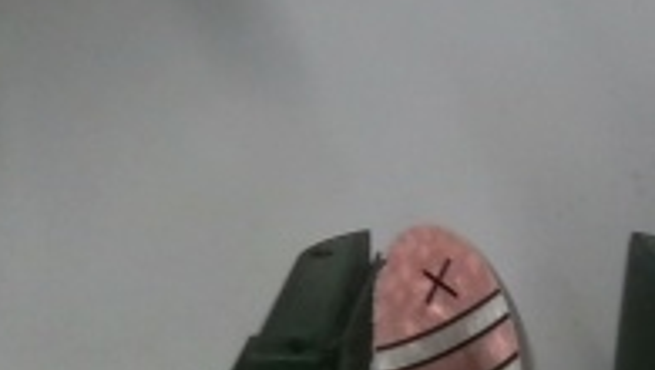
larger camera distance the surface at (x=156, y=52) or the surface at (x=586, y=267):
the surface at (x=156, y=52)
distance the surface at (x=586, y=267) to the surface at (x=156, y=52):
11.1 cm
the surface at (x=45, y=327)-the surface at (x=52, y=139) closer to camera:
the surface at (x=45, y=327)
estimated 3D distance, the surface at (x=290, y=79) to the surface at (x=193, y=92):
2.2 cm
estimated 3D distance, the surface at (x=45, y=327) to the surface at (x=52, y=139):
4.7 cm
